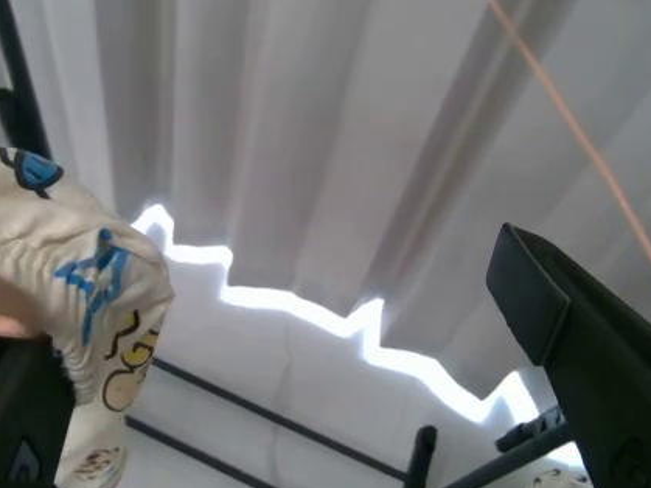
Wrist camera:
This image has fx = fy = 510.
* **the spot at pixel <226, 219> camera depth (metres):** 1.158
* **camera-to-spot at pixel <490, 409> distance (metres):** 1.176
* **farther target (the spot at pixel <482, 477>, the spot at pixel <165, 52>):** spot at pixel <165, 52>
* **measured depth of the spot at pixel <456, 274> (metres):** 1.005
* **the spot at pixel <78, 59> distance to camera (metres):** 0.951
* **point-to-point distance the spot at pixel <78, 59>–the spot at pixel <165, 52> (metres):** 0.195
